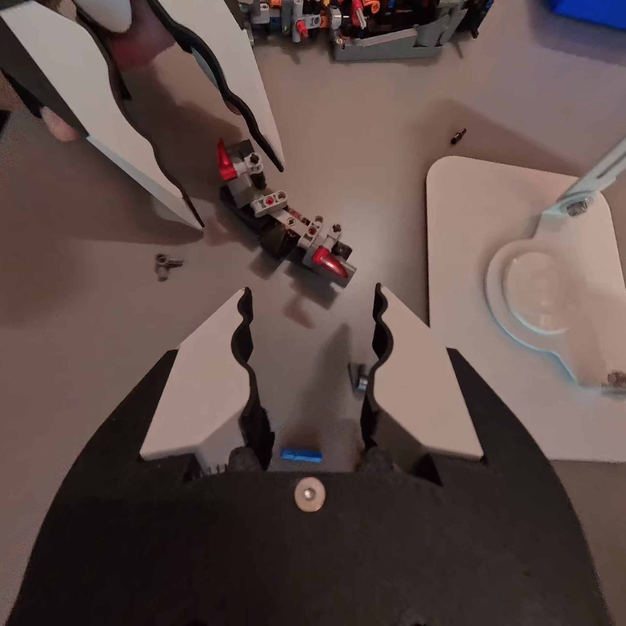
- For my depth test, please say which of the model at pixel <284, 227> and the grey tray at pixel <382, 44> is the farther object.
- the grey tray
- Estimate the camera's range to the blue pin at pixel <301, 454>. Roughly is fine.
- 6 in
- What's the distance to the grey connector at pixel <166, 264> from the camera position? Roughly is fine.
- 7 in
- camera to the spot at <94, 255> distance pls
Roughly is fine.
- 7 in
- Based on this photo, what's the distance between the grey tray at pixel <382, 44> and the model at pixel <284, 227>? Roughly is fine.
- 8 in
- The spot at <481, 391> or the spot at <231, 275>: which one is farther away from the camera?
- the spot at <231, 275>
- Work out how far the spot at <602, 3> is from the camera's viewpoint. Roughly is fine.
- 11 in
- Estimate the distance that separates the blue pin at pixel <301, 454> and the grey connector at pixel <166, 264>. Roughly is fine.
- 6 in
